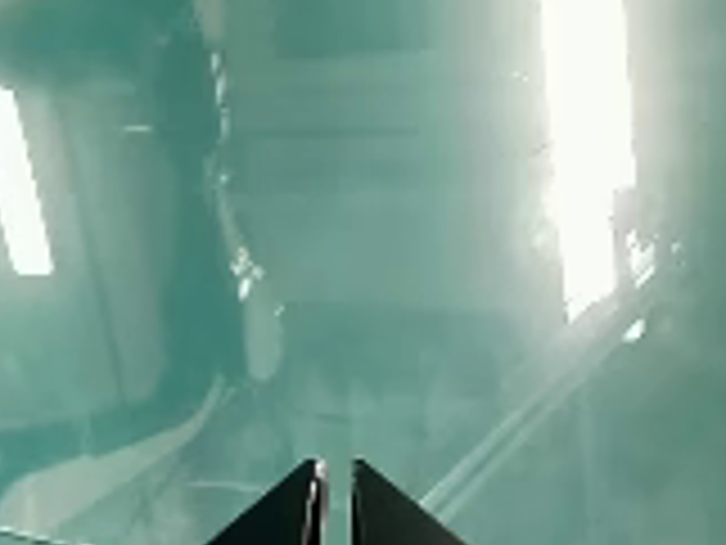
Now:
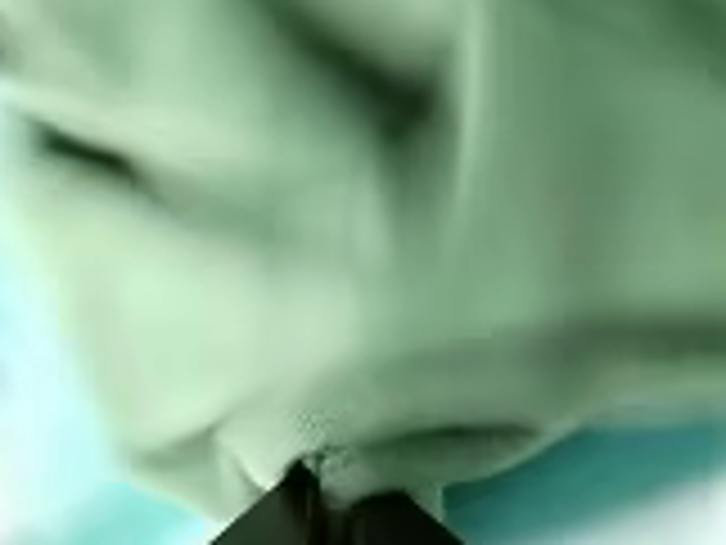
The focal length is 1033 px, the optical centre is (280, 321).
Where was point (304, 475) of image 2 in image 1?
on the gripper
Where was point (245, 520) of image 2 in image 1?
on the gripper
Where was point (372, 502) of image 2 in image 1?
on the gripper
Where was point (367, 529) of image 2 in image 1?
on the gripper
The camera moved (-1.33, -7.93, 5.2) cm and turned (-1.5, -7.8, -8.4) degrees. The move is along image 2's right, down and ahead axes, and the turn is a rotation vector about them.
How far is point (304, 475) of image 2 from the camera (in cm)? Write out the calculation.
In image 1: it moves with the camera, so can't triangulate
Depth ~ 18.8 cm
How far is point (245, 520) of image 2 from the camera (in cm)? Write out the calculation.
In image 1: it moves with the camera, so can't triangulate
Depth ~ 16.6 cm
